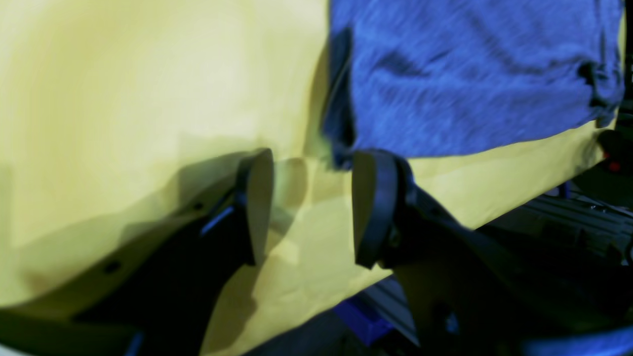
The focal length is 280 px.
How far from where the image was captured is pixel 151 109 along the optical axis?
9.6 centimetres

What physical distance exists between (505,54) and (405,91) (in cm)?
12.2

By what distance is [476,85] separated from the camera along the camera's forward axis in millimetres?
188

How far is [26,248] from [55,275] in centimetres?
1.3

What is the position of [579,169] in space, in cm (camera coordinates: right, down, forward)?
(44.7, -1.5, 45.6)

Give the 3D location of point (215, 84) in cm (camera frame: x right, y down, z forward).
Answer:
(-3.8, -3.5, 10.5)

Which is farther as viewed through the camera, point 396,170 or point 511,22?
point 511,22

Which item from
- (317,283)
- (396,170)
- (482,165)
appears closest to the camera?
(396,170)

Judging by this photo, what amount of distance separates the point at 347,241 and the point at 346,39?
115mm

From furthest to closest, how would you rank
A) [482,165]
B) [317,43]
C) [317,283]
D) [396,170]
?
[482,165], [317,283], [317,43], [396,170]

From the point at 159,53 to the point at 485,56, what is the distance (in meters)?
0.21

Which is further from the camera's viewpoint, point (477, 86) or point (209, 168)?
point (477, 86)

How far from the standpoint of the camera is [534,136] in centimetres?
26.3

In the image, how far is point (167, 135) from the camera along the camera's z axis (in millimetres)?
101

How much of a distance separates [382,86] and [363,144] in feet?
0.10

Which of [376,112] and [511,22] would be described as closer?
[376,112]

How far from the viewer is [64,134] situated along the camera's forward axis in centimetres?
8.5

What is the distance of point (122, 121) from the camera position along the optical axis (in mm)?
92

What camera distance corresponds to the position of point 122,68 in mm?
89

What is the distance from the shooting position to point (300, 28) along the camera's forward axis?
11.8 cm

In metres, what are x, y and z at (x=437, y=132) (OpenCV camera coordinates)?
(0.079, -0.029, 0.179)

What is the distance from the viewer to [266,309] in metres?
0.15

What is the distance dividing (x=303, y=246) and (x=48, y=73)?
0.12 meters
